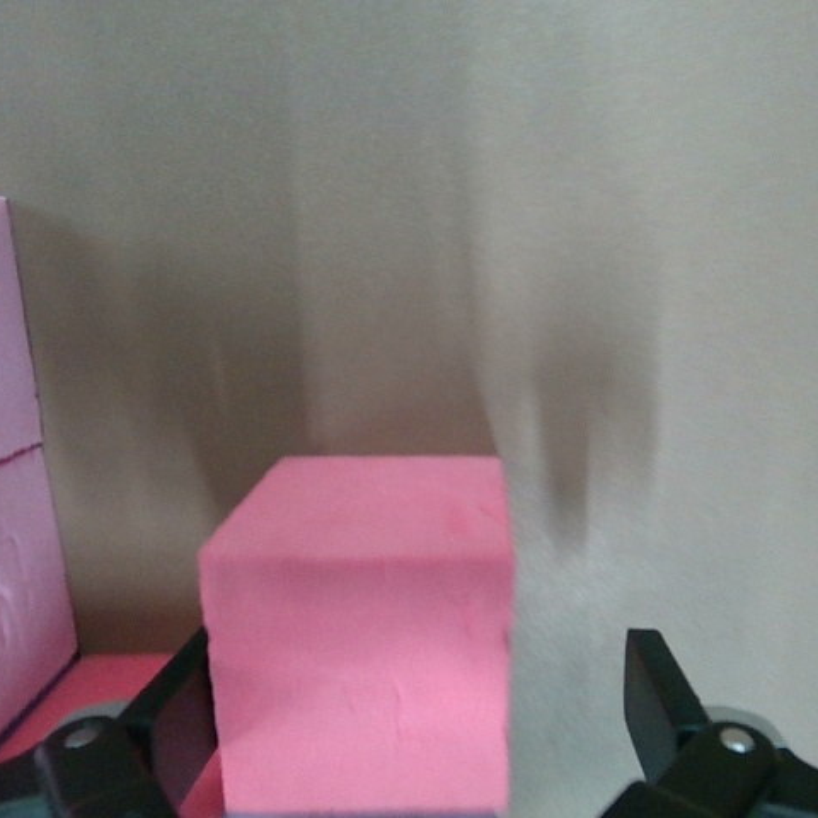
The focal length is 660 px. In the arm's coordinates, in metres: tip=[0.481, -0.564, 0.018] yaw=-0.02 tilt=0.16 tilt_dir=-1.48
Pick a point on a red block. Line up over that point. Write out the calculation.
Red block: pixel (362, 658)
Where the gripper would land: (430, 666)
Error right in the picture ≈ -0.010 m
Error up in the picture ≈ 0.027 m
Picture right, in the arm's axes = (cos(yaw), sin(yaw)) = (cos(-0.02), sin(-0.02)) = (1.000, -0.020)
Picture up, in the arm's axes = (-sin(yaw), cos(yaw)) = (0.020, 1.000)
Move = error right * picture right + error up * picture up = -0.010 * (1.000, -0.020) + 0.027 * (0.020, 1.000) = (-0.009, 0.027) m
New position = tip + move = (0.481, -0.564) + (-0.009, 0.027) = (0.472, -0.537) m
Distance to move = sqrt((-0.009)^2 + 0.027^2) = 0.028 m
Lined up before moving (within 0.02 m)? 0.028 >= 0.02, so no
